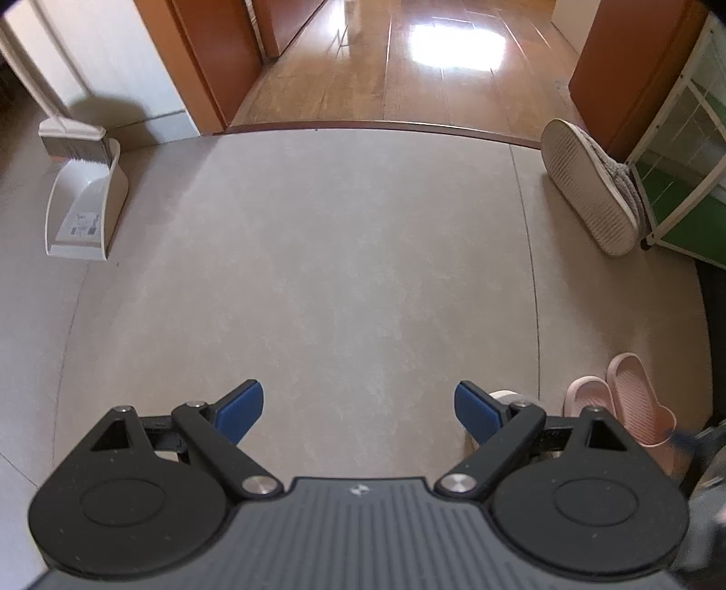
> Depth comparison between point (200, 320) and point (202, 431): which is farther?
Point (200, 320) is further away.
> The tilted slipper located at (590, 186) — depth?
44.8cm.
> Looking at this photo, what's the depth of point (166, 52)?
37.0cm or so.
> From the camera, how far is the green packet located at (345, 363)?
I can't answer that: there isn't a green packet in the photo.
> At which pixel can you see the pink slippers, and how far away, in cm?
(625, 400), 38.7cm
